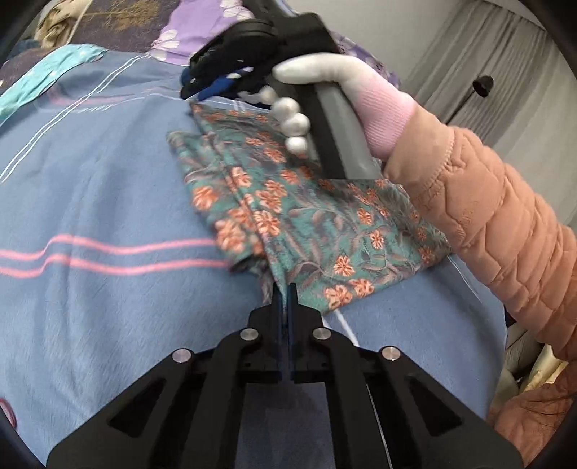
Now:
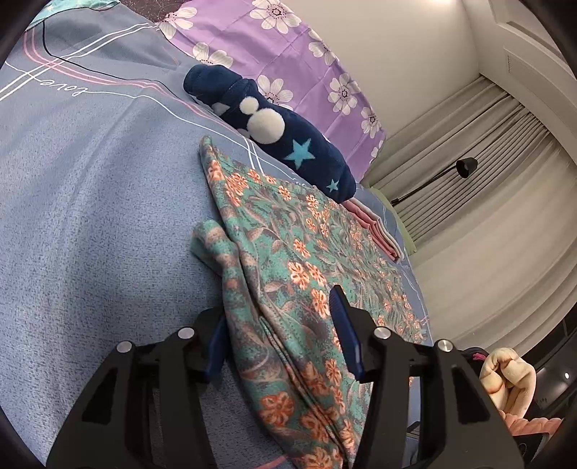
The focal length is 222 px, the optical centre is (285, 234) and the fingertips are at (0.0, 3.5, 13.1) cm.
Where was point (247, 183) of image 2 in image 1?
[225, 117]
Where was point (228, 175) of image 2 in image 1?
[209, 114]
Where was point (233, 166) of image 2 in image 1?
[215, 111]
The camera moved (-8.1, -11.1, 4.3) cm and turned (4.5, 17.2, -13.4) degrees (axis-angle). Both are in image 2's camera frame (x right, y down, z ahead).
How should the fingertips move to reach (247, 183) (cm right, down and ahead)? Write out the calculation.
Same point in image 1: (225, 117)
Lens distortion: too large to triangulate
Estimated depth ≈ 18.2 cm
Right of the camera ≈ -3.3 cm
Down from the camera ≈ -4.3 cm
Offset = (right, down, depth) - fingertips = (-3.3, -4.3, 18.2) - (0.0, 3.5, 13.1) = (-3.3, -7.8, 5.1) cm
Between the fingers? no
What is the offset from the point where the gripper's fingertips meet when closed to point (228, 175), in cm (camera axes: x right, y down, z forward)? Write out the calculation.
Same point in image 1: (209, 114)
Lens distortion: too large to triangulate
Estimated depth ≈ 16.8 cm
Right of the camera ≈ -4.6 cm
Down from the camera ≈ -4.7 cm
Offset = (right, down, depth) - fingertips = (-4.6, -4.7, 16.8) - (0.0, 3.5, 13.1) = (-4.6, -8.2, 3.7) cm
Between the fingers? no
